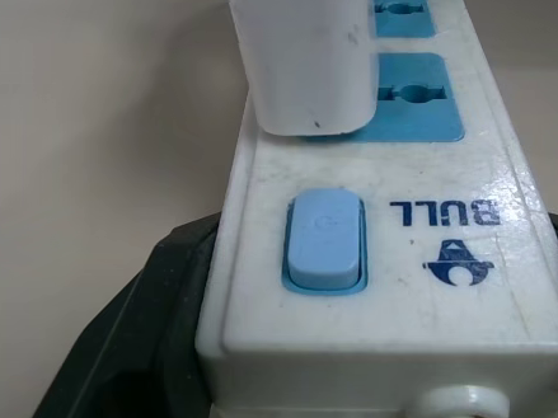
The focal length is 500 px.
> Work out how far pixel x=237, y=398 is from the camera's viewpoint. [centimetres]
8.1 centimetres.
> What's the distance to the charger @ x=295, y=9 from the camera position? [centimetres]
7.3 centimetres.
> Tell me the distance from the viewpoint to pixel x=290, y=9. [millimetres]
73 millimetres.
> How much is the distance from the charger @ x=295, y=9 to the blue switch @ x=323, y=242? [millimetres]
35 millimetres.
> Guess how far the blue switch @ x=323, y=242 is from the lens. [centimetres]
7.8 centimetres.
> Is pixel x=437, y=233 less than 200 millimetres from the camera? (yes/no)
Yes.
